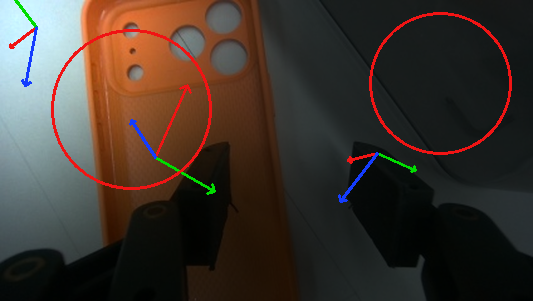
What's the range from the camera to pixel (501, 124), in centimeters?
Pixel (501, 124) is at a depth of 11.5 cm.
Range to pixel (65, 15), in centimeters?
Pixel (65, 15) lies at roughly 13.3 cm from the camera.
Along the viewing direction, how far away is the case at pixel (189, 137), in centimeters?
The case at pixel (189, 137) sits 12.1 cm from the camera.
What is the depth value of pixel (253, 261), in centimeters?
Along the camera's viewing axis, pixel (253, 261) is 11.6 cm out.
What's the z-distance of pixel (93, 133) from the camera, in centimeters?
Looking through the camera, pixel (93, 133) is about 11.3 cm away.
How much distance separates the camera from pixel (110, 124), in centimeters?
Pixel (110, 124) is at a depth of 12.2 cm.
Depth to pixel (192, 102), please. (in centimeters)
Relative to the camera, pixel (192, 102) sits at a depth of 12.1 cm.
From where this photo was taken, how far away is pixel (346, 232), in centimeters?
The range from the camera to pixel (346, 232) is 11.8 cm.
